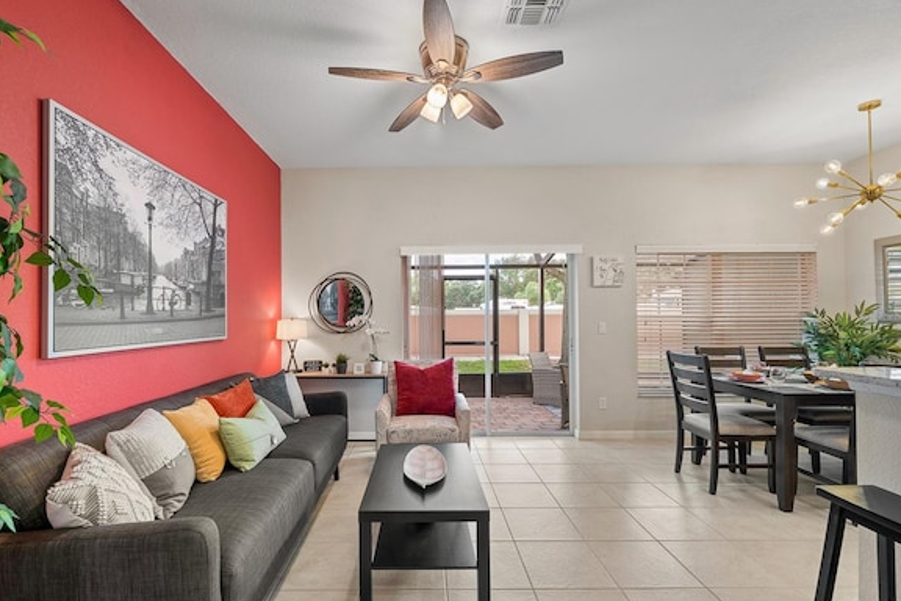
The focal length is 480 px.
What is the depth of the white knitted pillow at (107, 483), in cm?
163.4
